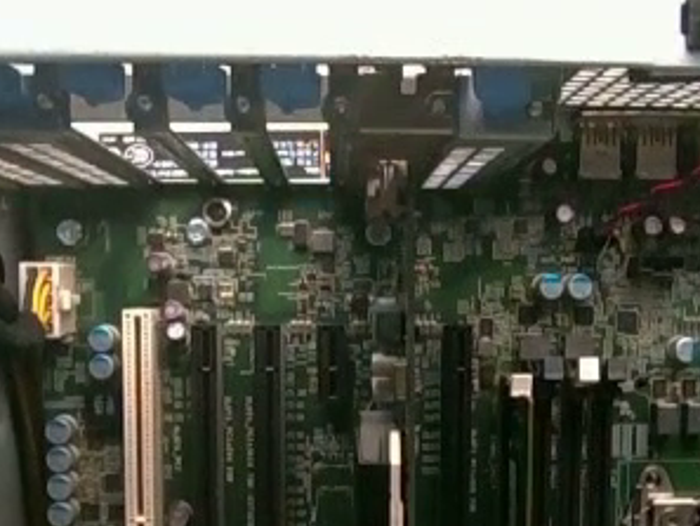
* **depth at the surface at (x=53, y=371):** 304mm
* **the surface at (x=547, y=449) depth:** 302mm
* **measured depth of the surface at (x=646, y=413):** 306mm
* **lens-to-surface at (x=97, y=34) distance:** 157mm
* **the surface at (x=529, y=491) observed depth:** 300mm
